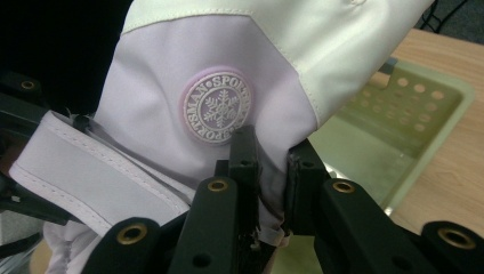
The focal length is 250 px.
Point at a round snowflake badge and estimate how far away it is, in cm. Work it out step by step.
Location: (217, 101)
Opposite edges: (216, 72), (216, 143)
Size in the image = 143 - 72 = 71 px
Physical size ≈ 2.8 cm
Depth = focal length × physical size / size in the image = 250 × 2.8 / 71 = 9.9 cm
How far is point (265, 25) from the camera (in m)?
0.088
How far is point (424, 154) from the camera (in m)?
0.182
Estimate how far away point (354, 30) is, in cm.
9.0
